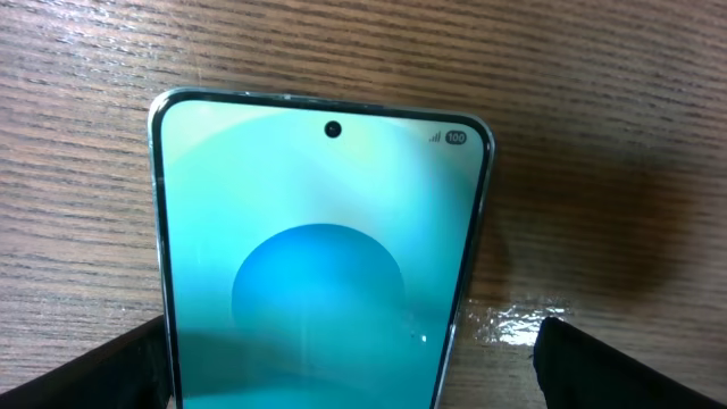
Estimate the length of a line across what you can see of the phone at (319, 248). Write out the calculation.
True size ≈ 7.4 cm
Edge pixels: (158, 248), (473, 248)
Size in the image = 473 − 158 = 315 px
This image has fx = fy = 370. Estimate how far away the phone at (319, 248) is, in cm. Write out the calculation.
Depth = focal length × true size ÷ size in the image = 370 × 7.4 ÷ 315 = 8.7 cm
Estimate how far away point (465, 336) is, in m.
0.11
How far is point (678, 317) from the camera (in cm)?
11.3
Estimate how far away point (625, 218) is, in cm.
9.9
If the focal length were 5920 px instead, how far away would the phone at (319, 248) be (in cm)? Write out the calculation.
Depth = focal length × true size ÷ size in the image = 5920 × 7.4 ÷ 315 = 139.1 cm
